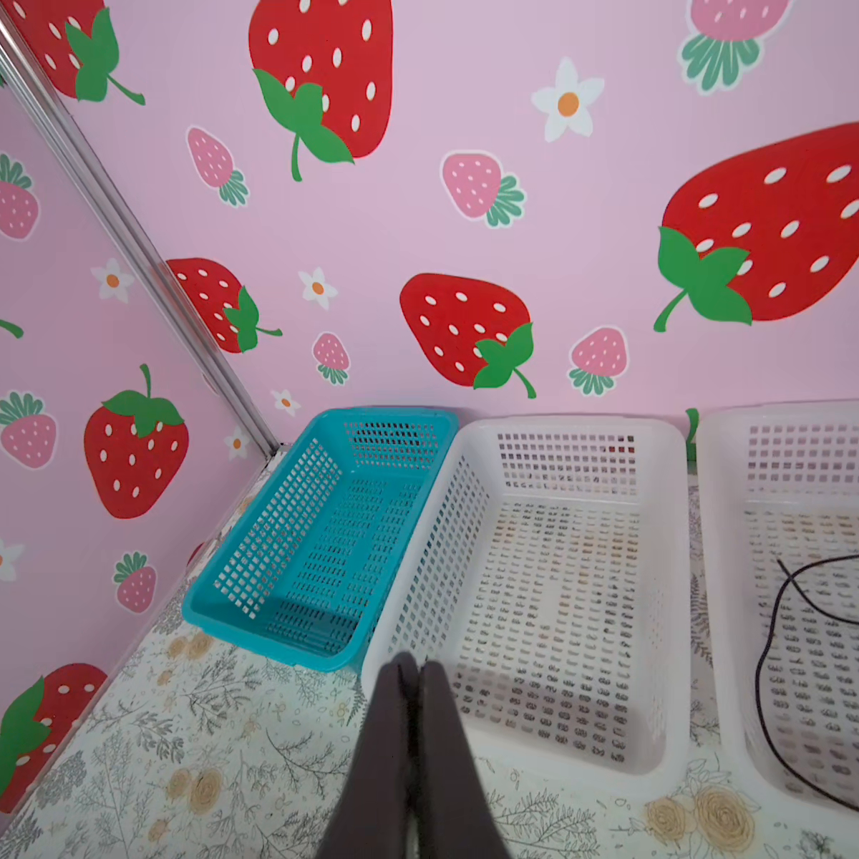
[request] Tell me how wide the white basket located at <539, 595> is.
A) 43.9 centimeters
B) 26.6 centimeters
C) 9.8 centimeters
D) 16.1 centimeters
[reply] B) 26.6 centimeters
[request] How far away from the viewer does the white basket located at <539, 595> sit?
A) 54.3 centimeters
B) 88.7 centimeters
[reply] A) 54.3 centimeters
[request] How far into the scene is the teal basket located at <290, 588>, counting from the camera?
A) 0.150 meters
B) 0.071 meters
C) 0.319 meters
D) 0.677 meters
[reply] D) 0.677 meters
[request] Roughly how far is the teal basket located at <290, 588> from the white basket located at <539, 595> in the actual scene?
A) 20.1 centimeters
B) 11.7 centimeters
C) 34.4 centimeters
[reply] C) 34.4 centimeters
